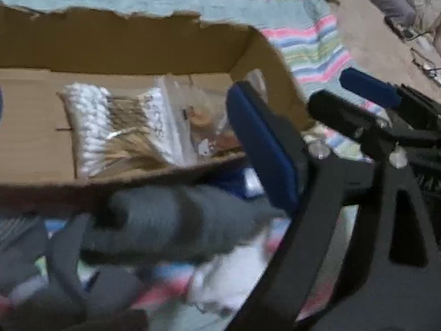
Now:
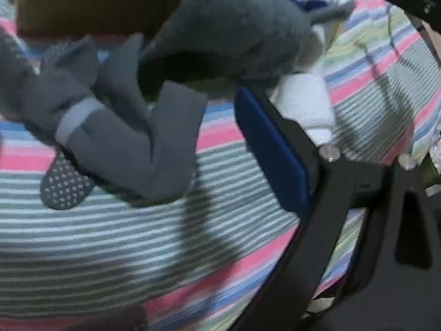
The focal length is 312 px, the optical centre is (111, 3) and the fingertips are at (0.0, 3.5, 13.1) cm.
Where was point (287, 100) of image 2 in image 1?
[218, 275]
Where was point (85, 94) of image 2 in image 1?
[31, 274]
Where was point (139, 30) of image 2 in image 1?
[88, 211]
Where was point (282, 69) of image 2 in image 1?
[221, 251]
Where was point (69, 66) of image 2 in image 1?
[20, 244]
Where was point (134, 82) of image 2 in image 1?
[73, 269]
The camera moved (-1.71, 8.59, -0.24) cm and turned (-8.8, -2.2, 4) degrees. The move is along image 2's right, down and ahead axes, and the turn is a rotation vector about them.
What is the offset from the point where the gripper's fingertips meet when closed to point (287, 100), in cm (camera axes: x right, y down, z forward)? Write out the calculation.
Match in image 1: (218, 275)
Lens distortion: too large to triangulate
Depth ~ 15.5 cm
Right of the camera ~ 10.3 cm
Down from the camera ~ 5.7 cm
From the fingertips = (right, down, depth) - fingertips = (10.3, 5.7, 15.5) - (0.0, 3.5, 13.1) = (10.3, 2.2, 2.4) cm
Between the fingers? no
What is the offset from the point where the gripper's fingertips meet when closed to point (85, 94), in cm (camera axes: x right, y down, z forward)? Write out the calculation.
Match in image 1: (31, 274)
Lens distortion: too large to triangulate
Depth ~ 13.6 cm
Right of the camera = (x - centre x) * depth / focal length = (85 - 111) * 13.6 / 312 = -1.1 cm
Down from the camera = (y - centre y) * depth / focal length = (94 - 3) * 13.6 / 312 = 4.0 cm
From the fingertips = (right, down, depth) - fingertips = (-1.1, 4.0, 13.6) - (0.0, 3.5, 13.1) = (-1.1, 0.5, 0.5) cm
Between the fingers? yes
